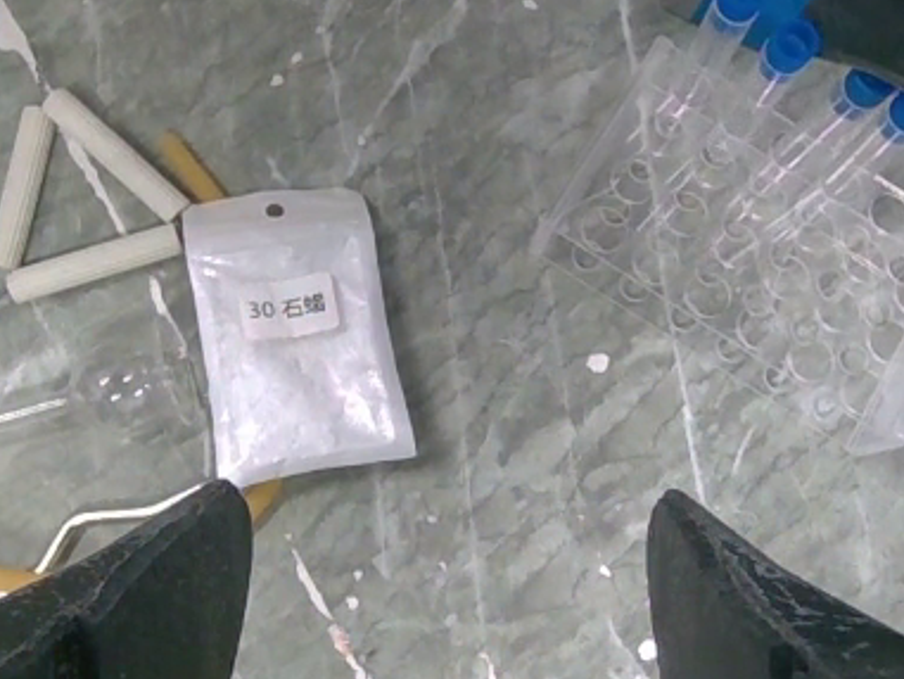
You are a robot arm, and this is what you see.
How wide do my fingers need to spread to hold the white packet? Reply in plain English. The white packet is approximately 57 millimeters in width.
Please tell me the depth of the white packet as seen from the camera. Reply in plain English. From where the picture was taken, the white packet is about 326 millimeters away.
